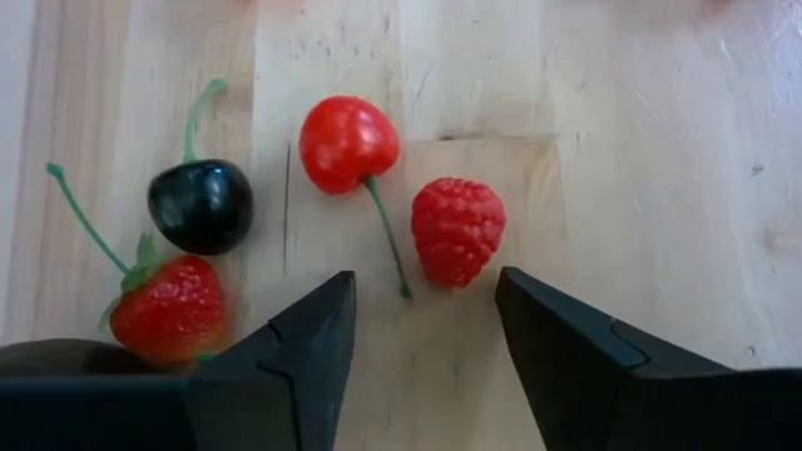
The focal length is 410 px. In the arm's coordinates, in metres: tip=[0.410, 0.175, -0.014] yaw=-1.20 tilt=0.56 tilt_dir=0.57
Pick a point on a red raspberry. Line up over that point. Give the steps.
Red raspberry: at (458, 231)
Going straight down, the gripper lands at: (438, 293)
Gap right in the picture ≈ 0.005 m
Gap up in the picture ≈ 0.014 m
Picture right, in the arm's axes = (cos(yaw), sin(yaw)) = (cos(-1.20), sin(-1.20)) = (0.362, -0.932)
Picture up, in the arm's axes = (-sin(yaw), cos(yaw)) = (0.932, 0.362)
Move = gap right · picture right + gap up · picture up = 0.005 · (0.362, -0.932) + 0.014 · (0.932, 0.362) = (0.015, 0.000) m
New position = tip + move = (0.410, 0.175) + (0.015, 0.000) = (0.425, 0.175) m
Length of the move = √(0.015² + 0.000²) = 0.015 m
Lined up before moving (within 0.02 m)? 0.015 < 0.02, so yes
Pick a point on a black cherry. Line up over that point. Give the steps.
Black cherry: at (201, 204)
Going straight down, the gripper lands at: (438, 293)
Gap right in the picture ≈ -0.057 m
Gap up in the picture ≈ 0.021 m
Picture right, in the arm's axes = (cos(yaw), sin(yaw)) = (cos(-1.20), sin(-1.20)) = (0.362, -0.932)
Picture up, in the arm's axes = (-sin(yaw), cos(yaw)) = (0.932, 0.362)
Move = gap right · picture right + gap up · picture up = -0.057 · (0.362, -0.932) + 0.021 · (0.932, 0.362) = (-0.001, 0.061) m
New position = tip + move = (0.410, 0.175) + (-0.001, 0.061) = (0.409, 0.236) m
Length of the move = √((-0.001)² + 0.061²) = 0.061 m
Lined up before moving (within 0.02 m)? 0.061 ≥ 0.02, so no
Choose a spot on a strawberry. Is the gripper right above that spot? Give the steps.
Strawberry: at (169, 307)
Going straight down, the gripper lands at: (438, 293)
Gap right in the picture ≈ -0.064 m
Gap up in the picture ≈ -0.004 m
Picture right, in the arm's axes = (cos(yaw), sin(yaw)) = (cos(-1.20), sin(-1.20)) = (0.362, -0.932)
Picture up, in the arm's axes = (-sin(yaw), cos(yaw)) = (0.932, 0.362)
Move = gap right · picture right + gap up · picture up = -0.064 · (0.362, -0.932) + (-0.004) · (0.932, 0.362) = (-0.027, 0.058) m
New position = tip + move = (0.410, 0.175) + (-0.027, 0.058) = (0.383, 0.233) m
Length of the move = √((-0.027)² + 0.058²) = 0.064 m
Lined up (within 0.02 m)? 0.064 ≥ 0.02, so no
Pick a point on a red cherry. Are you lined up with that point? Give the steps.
Red cherry: at (348, 142)
Going straight down, the gripper lands at: (438, 293)
Gap right in the picture ≈ -0.021 m
Gap up in the picture ≈ 0.037 m
Picture right, in the arm's axes = (cos(yaw), sin(yaw)) = (cos(-1.20), sin(-1.20)) = (0.362, -0.932)
Picture up, in the arm's axes = (-sin(yaw), cos(yaw)) = (0.932, 0.362)
Move = gap right · picture right + gap up · picture up = -0.021 · (0.362, -0.932) + 0.037 · (0.932, 0.362) = (0.027, 0.033) m
New position = tip + move = (0.410, 0.175) + (0.027, 0.033) = (0.437, 0.208) m
Length of the move = √(0.027² + 0.033²) = 0.043 m
Lined up (within 0.02 m)? 0.043 ≥ 0.02, so no
